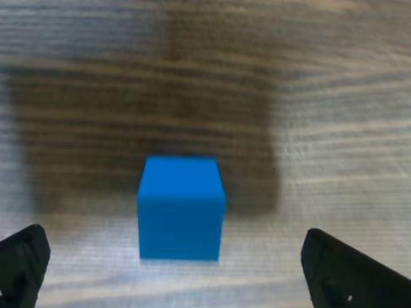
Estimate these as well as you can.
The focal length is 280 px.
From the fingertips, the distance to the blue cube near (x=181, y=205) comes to 2.2cm.
